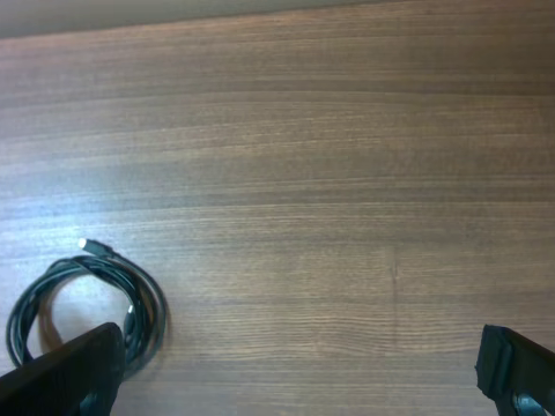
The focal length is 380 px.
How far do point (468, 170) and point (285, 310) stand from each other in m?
0.234

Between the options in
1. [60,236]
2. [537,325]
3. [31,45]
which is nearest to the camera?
[537,325]

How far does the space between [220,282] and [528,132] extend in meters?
0.355

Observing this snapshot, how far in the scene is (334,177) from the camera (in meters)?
0.388

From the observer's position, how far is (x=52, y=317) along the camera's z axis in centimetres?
39.4

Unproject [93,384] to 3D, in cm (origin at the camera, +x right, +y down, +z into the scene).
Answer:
(-4.0, 3.8, 8.5)

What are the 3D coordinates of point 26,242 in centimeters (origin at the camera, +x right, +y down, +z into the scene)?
(-26.6, 3.6, 41.7)

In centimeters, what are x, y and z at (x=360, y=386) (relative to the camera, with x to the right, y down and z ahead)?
(7.6, 16.4, 33.8)

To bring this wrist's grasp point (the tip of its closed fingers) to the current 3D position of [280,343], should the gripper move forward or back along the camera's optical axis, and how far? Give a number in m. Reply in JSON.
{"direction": "forward", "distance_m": 0.262}

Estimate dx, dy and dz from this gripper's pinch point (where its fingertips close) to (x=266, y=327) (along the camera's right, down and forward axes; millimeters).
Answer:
(-17, 80, 268)

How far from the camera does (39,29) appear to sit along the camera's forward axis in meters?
0.478

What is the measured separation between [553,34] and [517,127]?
12.5 cm

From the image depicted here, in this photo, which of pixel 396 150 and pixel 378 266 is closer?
pixel 378 266

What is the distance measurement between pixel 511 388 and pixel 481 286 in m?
0.300

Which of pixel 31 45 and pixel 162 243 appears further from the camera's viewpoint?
pixel 31 45

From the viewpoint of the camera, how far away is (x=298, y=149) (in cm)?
40.0

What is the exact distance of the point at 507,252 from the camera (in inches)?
13.64

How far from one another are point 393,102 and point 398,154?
60 mm

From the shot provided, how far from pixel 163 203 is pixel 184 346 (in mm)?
146

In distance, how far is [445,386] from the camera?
0.328 meters

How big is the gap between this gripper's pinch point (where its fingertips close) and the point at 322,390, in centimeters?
28.3

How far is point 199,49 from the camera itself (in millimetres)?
445

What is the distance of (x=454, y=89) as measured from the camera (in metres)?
0.392

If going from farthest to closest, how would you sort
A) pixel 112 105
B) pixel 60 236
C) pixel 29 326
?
pixel 112 105 → pixel 60 236 → pixel 29 326

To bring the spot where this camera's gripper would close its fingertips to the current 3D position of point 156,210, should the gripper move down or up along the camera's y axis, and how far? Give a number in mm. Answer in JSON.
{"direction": "up", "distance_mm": 32}

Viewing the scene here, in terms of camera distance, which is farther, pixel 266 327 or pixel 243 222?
pixel 243 222

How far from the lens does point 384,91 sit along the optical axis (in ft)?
1.321
